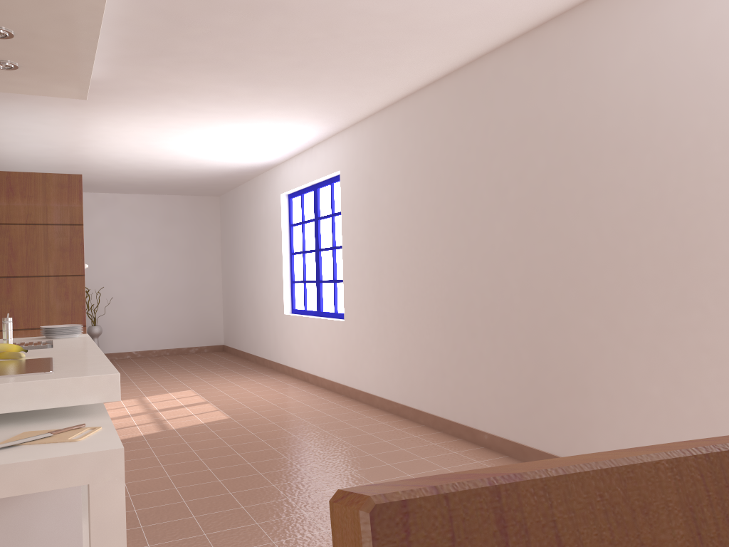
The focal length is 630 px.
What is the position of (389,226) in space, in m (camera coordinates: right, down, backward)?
(0.21, -0.39, -5.15)

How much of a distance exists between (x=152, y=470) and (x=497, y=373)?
218 centimetres

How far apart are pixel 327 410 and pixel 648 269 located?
3.14 m

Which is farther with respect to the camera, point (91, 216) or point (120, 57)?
point (91, 216)

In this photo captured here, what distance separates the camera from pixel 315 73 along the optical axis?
167 inches

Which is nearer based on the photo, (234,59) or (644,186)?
(644,186)

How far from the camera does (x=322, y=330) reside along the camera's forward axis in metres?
6.49

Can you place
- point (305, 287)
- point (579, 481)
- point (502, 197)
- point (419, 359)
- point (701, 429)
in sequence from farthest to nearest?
point (305, 287)
point (419, 359)
point (502, 197)
point (701, 429)
point (579, 481)

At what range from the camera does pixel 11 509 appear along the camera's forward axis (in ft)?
6.93

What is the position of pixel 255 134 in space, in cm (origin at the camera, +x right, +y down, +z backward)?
(-102, -131, -595)

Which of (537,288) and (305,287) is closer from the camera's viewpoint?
(537,288)

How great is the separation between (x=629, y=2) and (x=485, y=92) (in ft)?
3.67

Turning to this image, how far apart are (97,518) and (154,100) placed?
12.1 feet

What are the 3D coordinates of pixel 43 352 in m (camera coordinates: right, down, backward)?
(-1.57, 0.39, -3.09)

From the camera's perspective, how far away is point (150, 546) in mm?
2685

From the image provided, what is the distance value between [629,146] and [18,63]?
327 centimetres

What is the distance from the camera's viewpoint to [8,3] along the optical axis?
9.06 ft

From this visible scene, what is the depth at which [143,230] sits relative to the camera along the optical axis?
9691 millimetres

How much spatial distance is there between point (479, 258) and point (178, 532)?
2.38m

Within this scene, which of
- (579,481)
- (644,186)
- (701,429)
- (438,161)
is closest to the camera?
(579,481)

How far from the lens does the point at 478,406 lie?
163 inches

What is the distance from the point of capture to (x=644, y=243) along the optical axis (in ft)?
9.69

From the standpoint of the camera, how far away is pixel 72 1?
9.03ft
